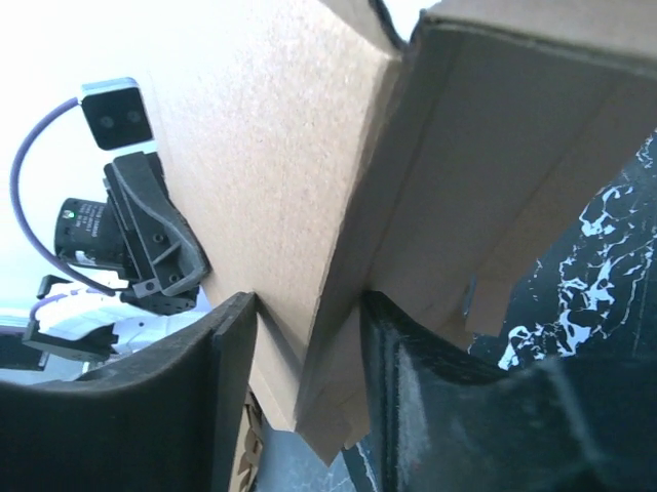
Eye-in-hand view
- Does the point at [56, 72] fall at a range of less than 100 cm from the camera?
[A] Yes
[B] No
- [A] Yes
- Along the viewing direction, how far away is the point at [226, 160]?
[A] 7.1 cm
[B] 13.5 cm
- [B] 13.5 cm
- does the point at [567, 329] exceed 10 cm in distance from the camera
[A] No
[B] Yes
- [B] Yes
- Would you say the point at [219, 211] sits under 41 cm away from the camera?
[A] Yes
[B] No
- [A] Yes
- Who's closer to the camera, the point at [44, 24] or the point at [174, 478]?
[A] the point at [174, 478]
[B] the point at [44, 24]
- [A] the point at [174, 478]
